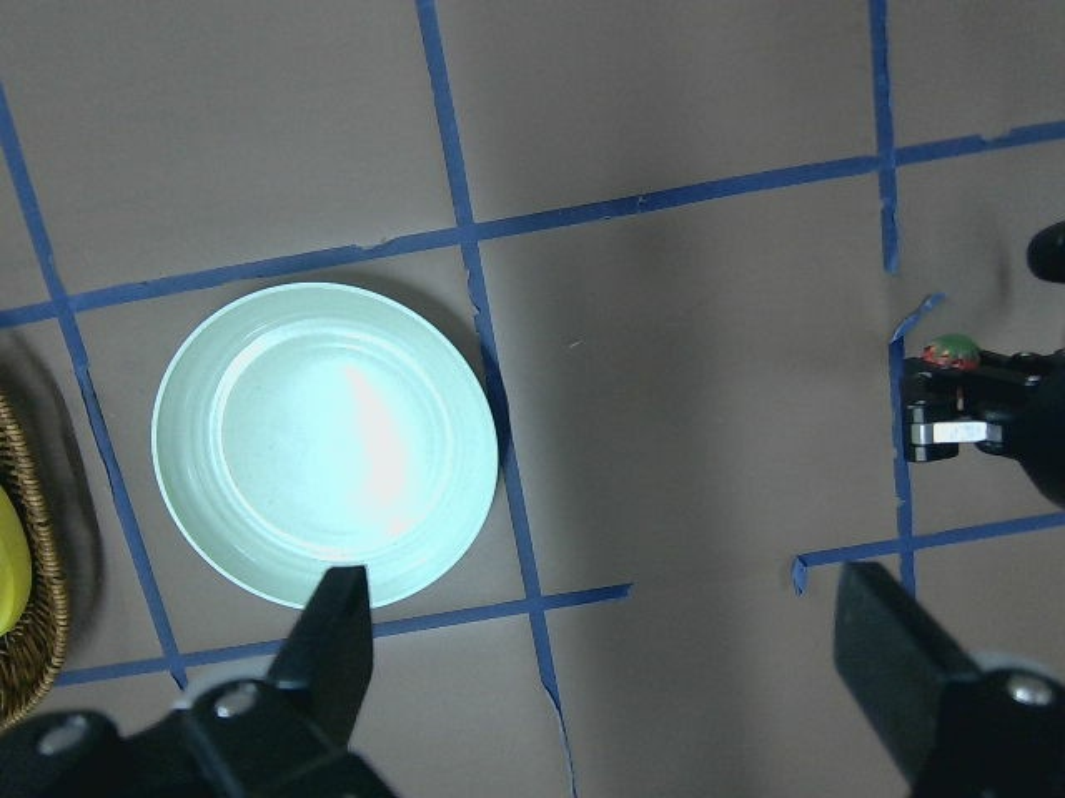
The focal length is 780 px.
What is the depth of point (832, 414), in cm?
47.2
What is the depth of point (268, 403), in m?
0.457
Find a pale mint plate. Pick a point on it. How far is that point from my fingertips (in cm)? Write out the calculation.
Where the fingertips would meet: at (602, 584), depth ≈ 15.9 cm
Pale mint plate: at (323, 433), depth ≈ 46.4 cm
Ahead = object depth - fingertip depth = 46.4 - 15.9 = 30.5 cm
Right of the fingertips ≈ -14.4 cm
Down from the fingertips ≈ -1.6 cm
Total distance = sqrt(ahead^2 + right^2 + down^2) = sqrt(30.5^2 + (-14.4)^2 + (-1.6)^2) = 33.8 cm
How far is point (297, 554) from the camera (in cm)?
47.7
